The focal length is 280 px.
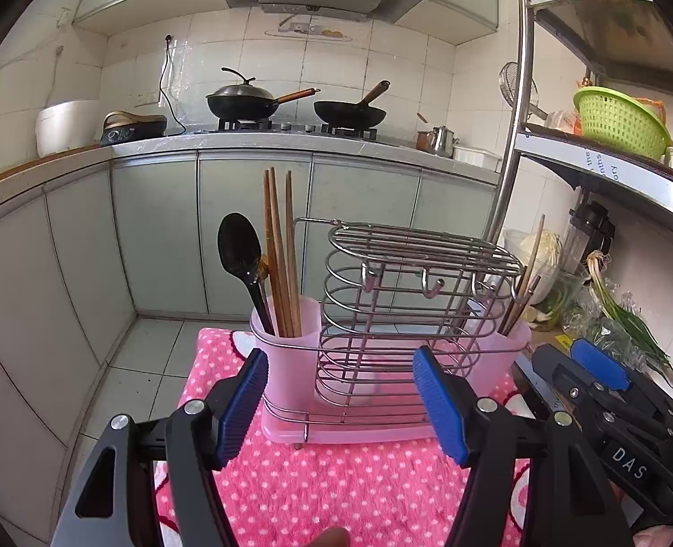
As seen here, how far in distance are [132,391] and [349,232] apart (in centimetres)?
102.4

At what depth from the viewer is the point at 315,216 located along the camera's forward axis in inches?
38.54

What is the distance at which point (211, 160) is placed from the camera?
0.821 m

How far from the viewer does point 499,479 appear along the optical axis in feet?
0.147

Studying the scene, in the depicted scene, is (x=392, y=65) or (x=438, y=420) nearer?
(x=438, y=420)

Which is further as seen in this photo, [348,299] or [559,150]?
[348,299]

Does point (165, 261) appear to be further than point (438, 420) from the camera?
Yes

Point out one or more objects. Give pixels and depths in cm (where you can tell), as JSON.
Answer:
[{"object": "wire utensil rack", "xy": [408, 300]}, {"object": "pink dotted towel", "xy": [345, 485], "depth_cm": 23.7}, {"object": "rice cooker", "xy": [66, 125]}, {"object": "black spoon", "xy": [239, 250], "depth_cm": 20.9}]

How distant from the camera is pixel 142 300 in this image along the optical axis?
102.1 centimetres

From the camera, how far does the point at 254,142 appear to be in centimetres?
81.2

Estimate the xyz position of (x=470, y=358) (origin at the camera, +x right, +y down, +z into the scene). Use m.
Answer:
(0.139, 0.088, 0.255)

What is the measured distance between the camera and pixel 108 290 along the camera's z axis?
814mm

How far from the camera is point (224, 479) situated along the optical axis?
218 millimetres

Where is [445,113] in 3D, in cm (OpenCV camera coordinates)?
(63.5, -95.2, 135.6)

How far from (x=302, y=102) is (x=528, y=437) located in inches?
60.57

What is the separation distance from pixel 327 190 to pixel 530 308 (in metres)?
0.736

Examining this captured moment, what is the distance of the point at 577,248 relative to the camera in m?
0.514

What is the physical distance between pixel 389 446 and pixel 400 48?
1731 mm
